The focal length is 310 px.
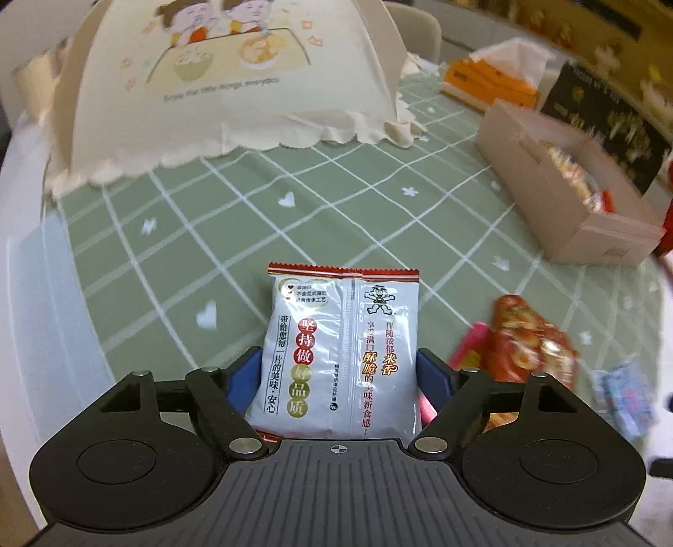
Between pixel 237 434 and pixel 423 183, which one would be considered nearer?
pixel 237 434

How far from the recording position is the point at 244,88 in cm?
26.1

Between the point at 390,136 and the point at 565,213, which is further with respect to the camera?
the point at 390,136

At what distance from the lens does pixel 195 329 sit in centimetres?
16.8

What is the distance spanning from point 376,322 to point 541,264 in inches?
7.24

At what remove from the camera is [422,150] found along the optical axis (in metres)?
0.311

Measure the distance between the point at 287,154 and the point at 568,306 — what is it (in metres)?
0.284

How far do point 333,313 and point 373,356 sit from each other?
0.092 feet

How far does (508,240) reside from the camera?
24.5cm

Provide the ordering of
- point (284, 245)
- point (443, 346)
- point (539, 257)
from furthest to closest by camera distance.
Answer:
point (539, 257) → point (284, 245) → point (443, 346)

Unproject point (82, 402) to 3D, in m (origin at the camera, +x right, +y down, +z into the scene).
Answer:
(-0.150, 0.073, 0.128)

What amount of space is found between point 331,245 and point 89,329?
0.577 ft

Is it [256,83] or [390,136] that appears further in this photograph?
[390,136]

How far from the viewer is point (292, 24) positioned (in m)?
0.247

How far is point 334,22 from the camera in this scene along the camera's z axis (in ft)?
0.842

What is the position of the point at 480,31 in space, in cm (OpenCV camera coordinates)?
(60.5, -104.2, 92.3)

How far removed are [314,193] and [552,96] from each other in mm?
488

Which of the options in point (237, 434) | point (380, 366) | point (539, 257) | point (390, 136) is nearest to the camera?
point (237, 434)

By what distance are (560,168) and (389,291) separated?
209 mm

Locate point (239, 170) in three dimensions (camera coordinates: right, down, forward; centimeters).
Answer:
(-8.5, -9.3, 25.4)

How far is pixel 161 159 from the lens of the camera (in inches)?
9.92

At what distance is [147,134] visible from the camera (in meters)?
0.245

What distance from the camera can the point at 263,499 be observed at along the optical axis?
0.046 meters
